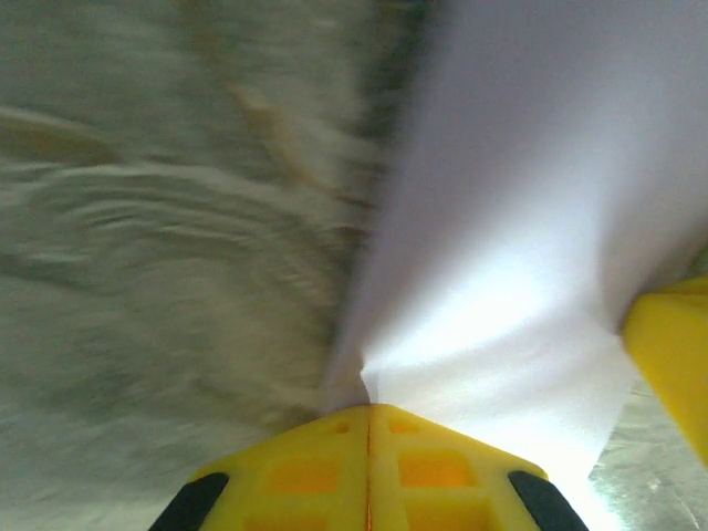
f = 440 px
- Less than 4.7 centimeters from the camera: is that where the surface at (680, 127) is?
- no
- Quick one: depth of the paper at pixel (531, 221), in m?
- about 0.084 meters
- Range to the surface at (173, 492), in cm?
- about 8.2 centimeters
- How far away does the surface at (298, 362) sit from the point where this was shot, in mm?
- about 79 millimeters
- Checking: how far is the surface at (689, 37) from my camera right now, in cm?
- about 7.7 centimeters
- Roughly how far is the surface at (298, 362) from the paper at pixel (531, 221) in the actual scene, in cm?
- about 5.2 centimeters
